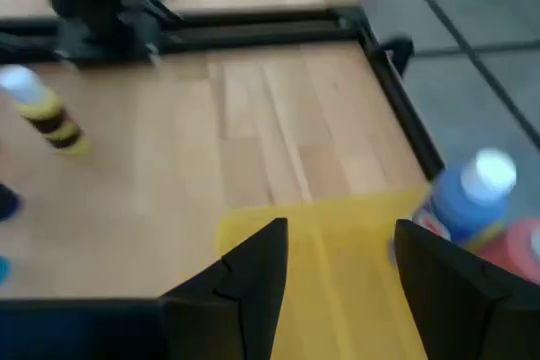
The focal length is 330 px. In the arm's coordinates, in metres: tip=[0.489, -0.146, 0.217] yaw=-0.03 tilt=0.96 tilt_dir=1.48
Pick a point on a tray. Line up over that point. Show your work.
Tray: pixel (336, 260)
Going straight down, the gripper lands at: (302, 336)
Offset right in the picture: about 0.034 m
Offset up in the picture: about 0.071 m
Picture right, in the arm's axes = (cos(yaw), sin(yaw)) = (cos(-0.03), sin(-0.03)) = (1.000, -0.030)
Picture up, in the arm's axes = (-sin(yaw), cos(yaw)) = (0.030, 1.000)
Move = offset right * picture right + offset up * picture up = 0.034 * (1.000, -0.030) + 0.071 * (0.030, 1.000) = (0.036, 0.070) m
New position = tip + move = (0.489, -0.146) + (0.036, 0.070) = (0.525, -0.076) m
Length of the move = sqrt(0.036^2 + 0.070^2) = 0.079 m
Lined up before the move (within 0.02 m)? 0.079 >= 0.02, so no
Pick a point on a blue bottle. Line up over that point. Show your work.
Blue bottle: pixel (470, 200)
Going straight down, the gripper lands at: (302, 336)
Offset right in the picture: about 0.104 m
Offset up in the picture: about 0.066 m
Picture right, in the arm's axes = (cos(yaw), sin(yaw)) = (cos(-0.03), sin(-0.03)) = (1.000, -0.030)
Picture up, in the arm's axes = (-sin(yaw), cos(yaw)) = (0.030, 1.000)
Move = offset right * picture right + offset up * picture up = 0.104 * (1.000, -0.030) + 0.066 * (0.030, 1.000) = (0.106, 0.063) m
New position = tip + move = (0.489, -0.146) + (0.106, 0.063) = (0.595, -0.083) m
Length of the move = sqrt(0.106^2 + 0.063^2) = 0.123 m
Lined up before the move (within 0.02 m)? 0.123 >= 0.02, so no
